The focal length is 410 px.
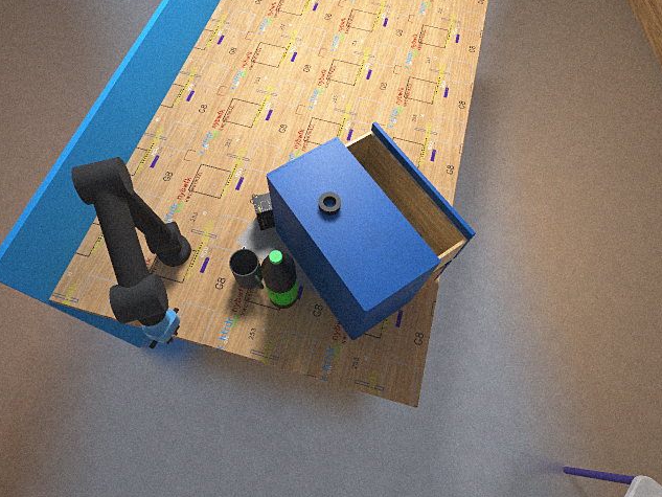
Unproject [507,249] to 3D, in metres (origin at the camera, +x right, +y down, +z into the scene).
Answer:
(0.933, 0.006, 2.191)

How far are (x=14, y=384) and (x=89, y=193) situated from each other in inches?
61.49

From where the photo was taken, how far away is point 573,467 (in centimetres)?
178.6

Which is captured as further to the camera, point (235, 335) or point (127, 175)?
point (235, 335)

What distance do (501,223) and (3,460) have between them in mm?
2550

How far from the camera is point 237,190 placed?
4.651 ft

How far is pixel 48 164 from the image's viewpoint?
228.4cm

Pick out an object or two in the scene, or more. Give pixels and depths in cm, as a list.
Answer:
- box (264, 210): 125.7 cm
- bottle (280, 279): 103.9 cm
- mug (245, 266): 130.5 cm

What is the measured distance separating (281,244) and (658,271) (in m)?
2.056

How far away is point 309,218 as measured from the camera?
1.011 metres

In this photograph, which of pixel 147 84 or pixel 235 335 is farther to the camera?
pixel 147 84

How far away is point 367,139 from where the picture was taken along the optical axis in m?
1.186

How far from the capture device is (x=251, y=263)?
51.41 inches

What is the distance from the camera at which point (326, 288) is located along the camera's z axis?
1144mm

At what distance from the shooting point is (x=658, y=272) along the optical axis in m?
2.173

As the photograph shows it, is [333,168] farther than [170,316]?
Yes

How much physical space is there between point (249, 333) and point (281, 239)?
315 millimetres

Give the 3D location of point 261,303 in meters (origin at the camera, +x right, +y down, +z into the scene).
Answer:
(-0.211, 0.169, 1.262)
